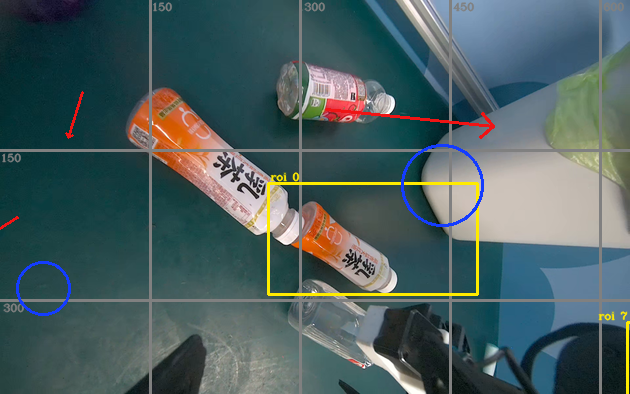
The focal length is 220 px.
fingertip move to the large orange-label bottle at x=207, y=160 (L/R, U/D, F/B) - left by 0.09m; up by 0.04m; forward by 0.15m
